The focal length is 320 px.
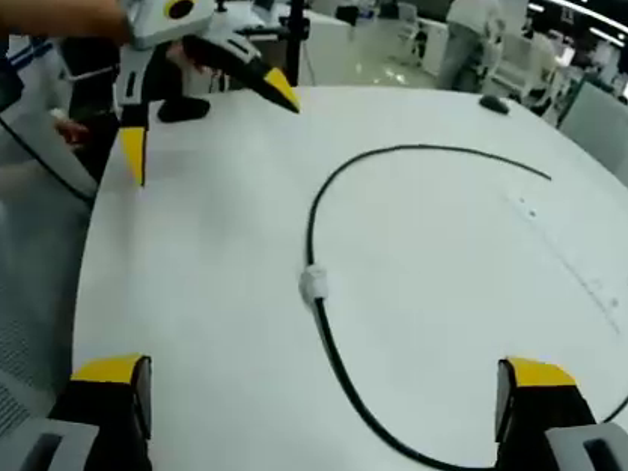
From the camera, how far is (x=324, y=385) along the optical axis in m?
0.224

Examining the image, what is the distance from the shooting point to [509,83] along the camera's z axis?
8.636 feet

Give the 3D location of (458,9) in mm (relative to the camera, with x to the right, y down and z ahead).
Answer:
(1680, -2531, 2684)

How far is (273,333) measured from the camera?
0.252 m

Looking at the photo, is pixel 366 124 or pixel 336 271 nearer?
pixel 336 271

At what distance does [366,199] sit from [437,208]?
0.096 metres

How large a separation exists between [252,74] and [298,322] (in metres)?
0.230

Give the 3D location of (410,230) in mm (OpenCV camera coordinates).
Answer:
(111, -4, 357)

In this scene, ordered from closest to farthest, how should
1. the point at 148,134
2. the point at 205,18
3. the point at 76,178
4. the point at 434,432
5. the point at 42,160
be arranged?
the point at 434,432 → the point at 205,18 → the point at 42,160 → the point at 76,178 → the point at 148,134

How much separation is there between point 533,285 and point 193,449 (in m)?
0.374

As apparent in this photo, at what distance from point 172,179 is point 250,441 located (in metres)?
0.329

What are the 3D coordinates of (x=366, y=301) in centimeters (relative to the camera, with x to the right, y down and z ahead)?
(4.8, 6.1, 28.4)

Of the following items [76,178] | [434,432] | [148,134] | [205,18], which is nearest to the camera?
[434,432]

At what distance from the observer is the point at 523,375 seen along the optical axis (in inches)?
3.38

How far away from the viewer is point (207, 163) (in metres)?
0.421

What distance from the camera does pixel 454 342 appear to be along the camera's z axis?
0.256 meters

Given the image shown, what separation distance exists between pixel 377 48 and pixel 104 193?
5.088 metres

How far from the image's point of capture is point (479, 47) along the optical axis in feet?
9.596

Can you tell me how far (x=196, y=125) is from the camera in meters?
0.505

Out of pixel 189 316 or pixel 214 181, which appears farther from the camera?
pixel 214 181

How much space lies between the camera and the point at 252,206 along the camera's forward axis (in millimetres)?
364

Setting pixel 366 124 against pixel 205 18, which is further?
pixel 366 124

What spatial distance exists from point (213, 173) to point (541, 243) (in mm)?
462
